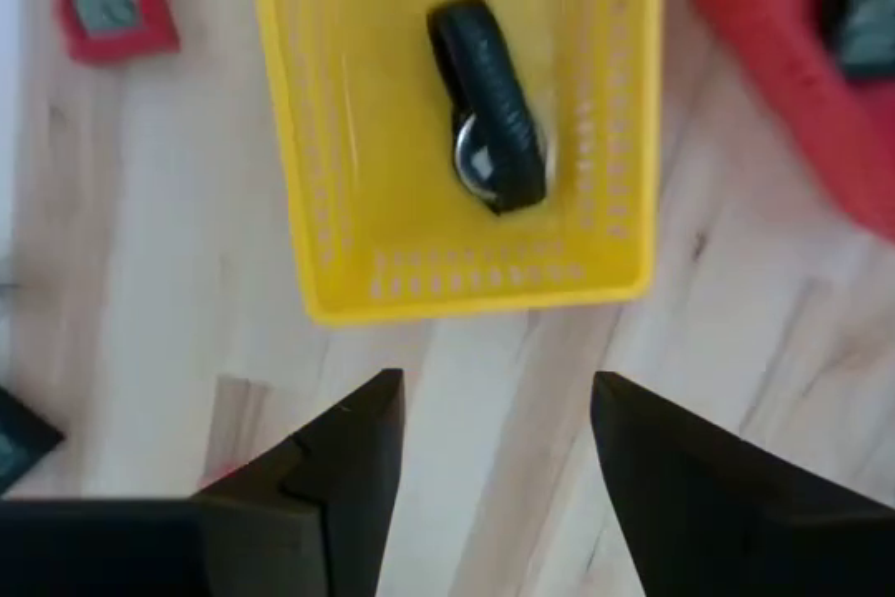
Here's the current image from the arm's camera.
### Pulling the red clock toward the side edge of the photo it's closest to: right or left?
Left

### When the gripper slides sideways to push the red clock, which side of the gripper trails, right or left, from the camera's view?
Right

